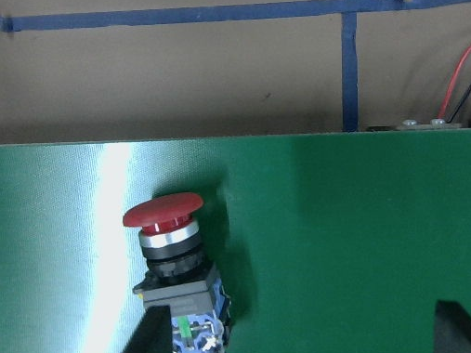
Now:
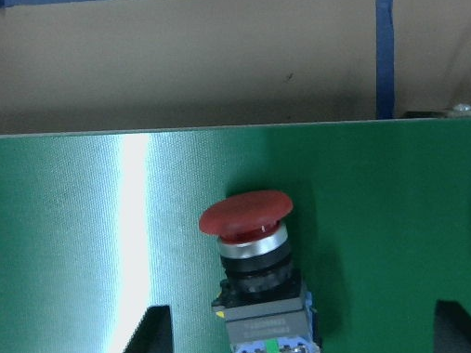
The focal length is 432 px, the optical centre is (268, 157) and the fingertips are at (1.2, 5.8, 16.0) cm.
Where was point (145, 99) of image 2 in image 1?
[137, 114]
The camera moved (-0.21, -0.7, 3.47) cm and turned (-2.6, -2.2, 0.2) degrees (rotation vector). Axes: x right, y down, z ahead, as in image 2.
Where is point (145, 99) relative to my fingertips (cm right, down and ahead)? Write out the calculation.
Match in image 1: (137, 114)
Lens distortion: small
Without the rotation = (137, 114) rotated by (2.6, 2.2, -0.2) degrees = (154, 95)
Parallax in x = 154 - 145 = 9 px, too small to triangulate
Depth by eye ≈ 26.7 cm
Right of the camera = (x - centre x) * depth / focal length = (145 - 268) * 26.7 / 432 = -7.6 cm
Down from the camera = (y - centre y) * depth / focal length = (99 - 157) * 26.7 / 432 = -3.6 cm
From the fingertips = (right, down, depth) - fingertips = (-7.6, -3.6, 26.7) - (1.2, 5.8, 16.0) = (-8.8, -9.4, 10.7) cm
Between the fingers? no
